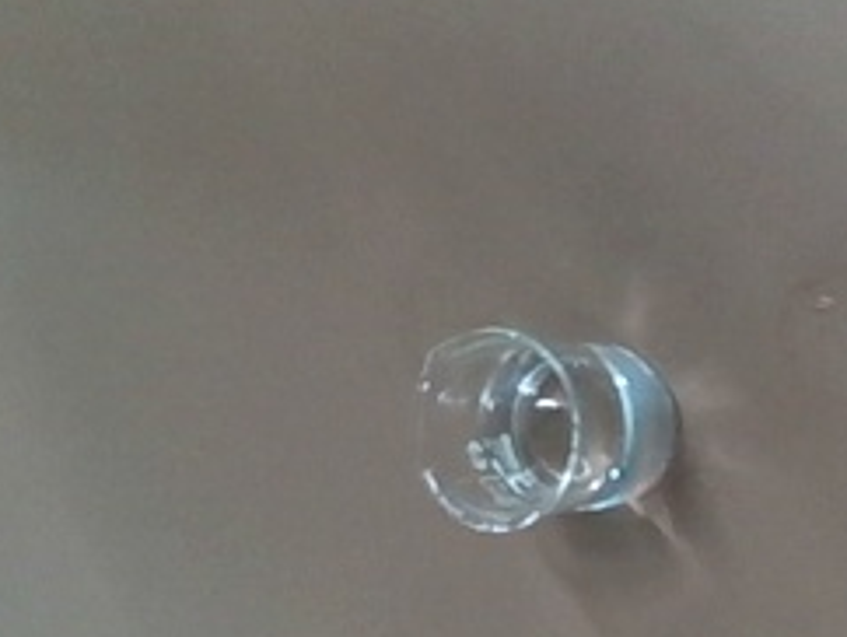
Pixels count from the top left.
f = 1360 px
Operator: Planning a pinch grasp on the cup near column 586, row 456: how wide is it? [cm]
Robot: roughly 4.7 cm
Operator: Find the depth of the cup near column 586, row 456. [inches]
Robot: 14.0 in.
